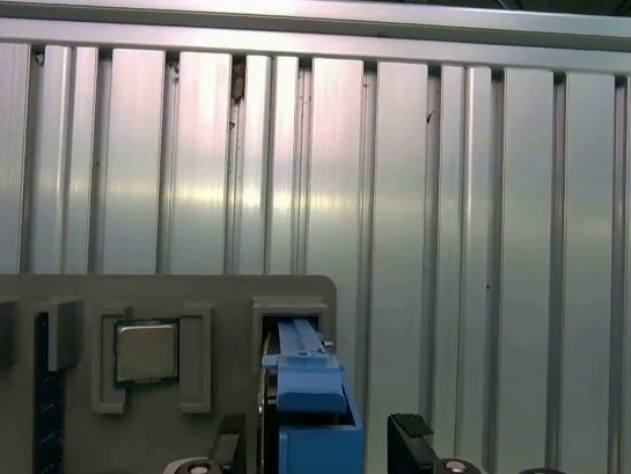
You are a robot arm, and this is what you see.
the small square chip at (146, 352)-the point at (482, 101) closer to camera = small square chip at (146, 352)
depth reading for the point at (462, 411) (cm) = 28.1
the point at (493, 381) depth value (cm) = 28.5
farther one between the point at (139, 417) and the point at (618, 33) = point at (618, 33)
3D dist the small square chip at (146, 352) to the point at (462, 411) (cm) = 19.1
